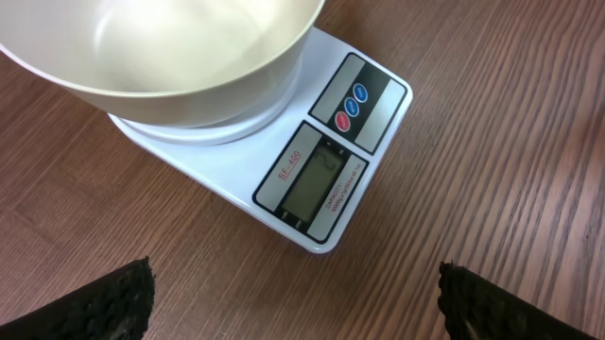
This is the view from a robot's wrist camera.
The gripper's remaining advance to be level with the display at (305, 197) is 10.4 cm.
Measured from the fingertips, the scale at (288, 159) is 12.0 cm away.
The sideways correction needed to align the end effector with the display at (305, 197) is 0.2 cm to the right.
